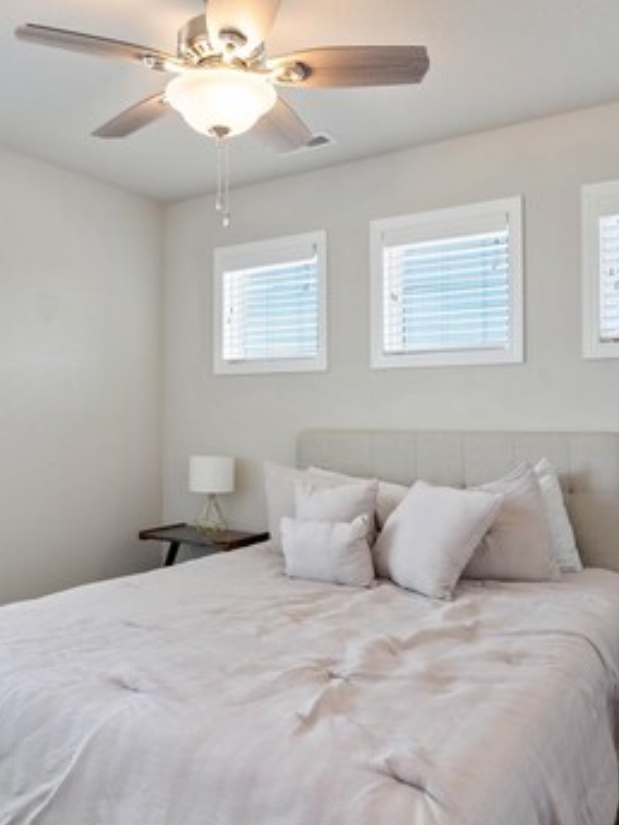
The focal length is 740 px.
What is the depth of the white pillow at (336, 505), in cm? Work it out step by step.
Edges: (294, 508), (376, 508)
Physical span ≈ 34.9 cm
Apparent span = 376 − 294 = 82 px
Distance from the camera = focal length × physical span / apparent span = 740 × 34.9 / 82 = 315.0 cm
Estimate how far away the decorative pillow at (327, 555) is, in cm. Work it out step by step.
Edges: (281, 551), (371, 551)
Physical span ≈ 35.8 cm
Apparent span = 371 − 281 = 90 px
Distance from the camera = focal length × physical span / apparent span = 740 × 35.8 / 90 = 294.4 cm
